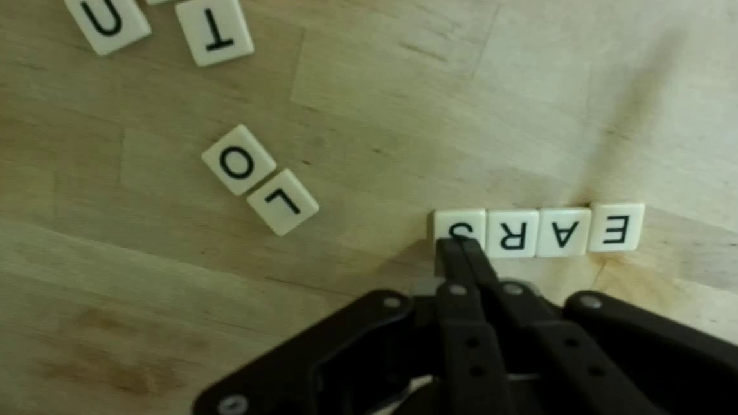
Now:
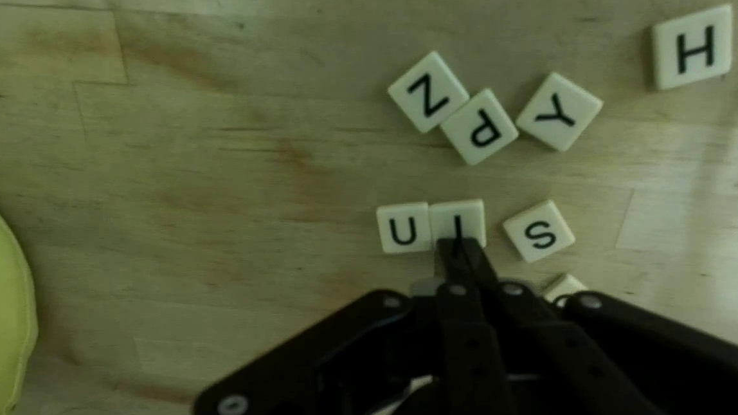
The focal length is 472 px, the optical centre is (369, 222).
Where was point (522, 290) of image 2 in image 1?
on the gripper
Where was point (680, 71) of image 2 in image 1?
out of view
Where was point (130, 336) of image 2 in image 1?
out of view
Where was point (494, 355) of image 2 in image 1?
on the gripper
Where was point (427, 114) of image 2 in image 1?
out of view
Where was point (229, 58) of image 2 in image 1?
out of view
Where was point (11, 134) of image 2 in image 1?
out of view
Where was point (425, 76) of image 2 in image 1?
out of view
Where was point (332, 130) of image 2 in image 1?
out of view
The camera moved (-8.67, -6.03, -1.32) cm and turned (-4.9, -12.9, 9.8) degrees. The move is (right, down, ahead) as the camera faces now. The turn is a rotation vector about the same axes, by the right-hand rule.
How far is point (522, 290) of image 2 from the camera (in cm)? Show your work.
In image 1: it moves with the camera, so can't triangulate
Estimated depth ≈ 12.7 cm
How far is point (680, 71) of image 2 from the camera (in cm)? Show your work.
In image 1: out of view, so can't triangulate
Estimated depth ≈ 13.4 cm
